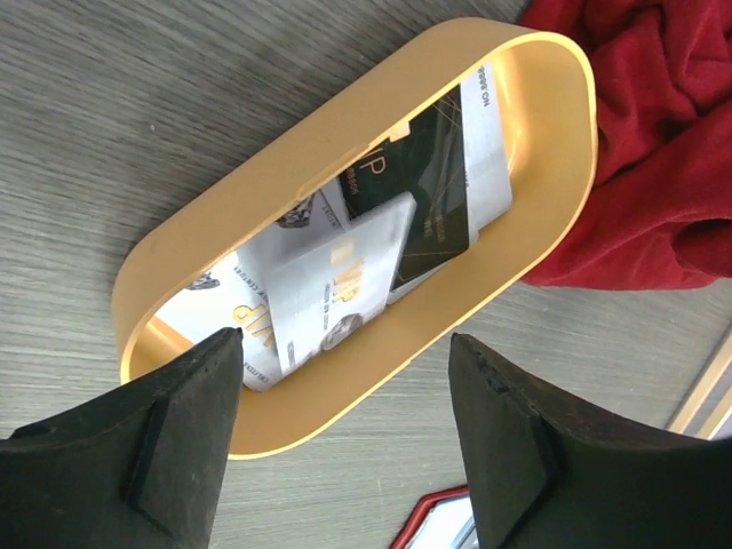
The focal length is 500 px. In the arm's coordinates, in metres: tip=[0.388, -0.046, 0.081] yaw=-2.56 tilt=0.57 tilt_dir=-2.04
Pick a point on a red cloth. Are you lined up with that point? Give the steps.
Red cloth: pixel (714, 68)
Spot straight below the gripper: (282, 260)
Gap right in the image ~ 0.144 m
Gap up in the image ~ 0.063 m
Image right, in the arm's axes = (cos(yaw), sin(yaw)) = (cos(-2.56), sin(-2.56)) = (-0.836, -0.549)
Image up, in the arm's axes = (-sin(yaw), cos(yaw)) = (0.549, -0.836)
Move = gap right * image right + gap up * image up = 0.144 * (-0.836, -0.549) + 0.063 * (0.549, -0.836) = (-0.086, -0.132) m
Goal = tip + move = (0.388, -0.046) + (-0.086, -0.132) = (0.302, -0.178) m
Distance to move = sqrt((-0.086)**2 + (-0.132)**2) = 0.158 m
Lined up (within 0.02 m)? 0.158 >= 0.02, so no
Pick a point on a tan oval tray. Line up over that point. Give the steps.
Tan oval tray: pixel (546, 85)
Spot straight below the gripper: (282, 260)
Gap right in the image ~ 0.103 m
Gap up in the image ~ 0.055 m
Image right, in the arm's axes = (cos(yaw), sin(yaw)) = (cos(-2.56), sin(-2.56)) = (-0.836, -0.549)
Image up, in the arm's axes = (-sin(yaw), cos(yaw)) = (0.549, -0.836)
Move = gap right * image right + gap up * image up = 0.103 * (-0.836, -0.549) + 0.055 * (0.549, -0.836) = (-0.056, -0.103) m
Goal = tip + move = (0.388, -0.046) + (-0.056, -0.103) = (0.332, -0.149) m
Distance to move = sqrt((-0.056)**2 + (-0.103)**2) = 0.117 m
Lined up before moving (within 0.02 m)? 0.117 >= 0.02, so no
